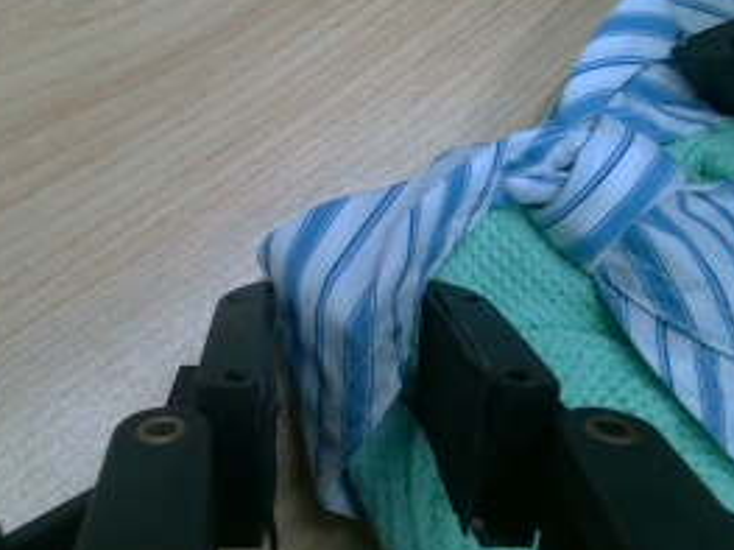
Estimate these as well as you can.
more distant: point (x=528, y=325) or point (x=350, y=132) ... point (x=350, y=132)
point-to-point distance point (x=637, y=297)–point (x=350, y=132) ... 2.5 in
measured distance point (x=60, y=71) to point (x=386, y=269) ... 3.3 in
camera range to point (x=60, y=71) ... 4.7 in
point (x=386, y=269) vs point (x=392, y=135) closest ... point (x=386, y=269)
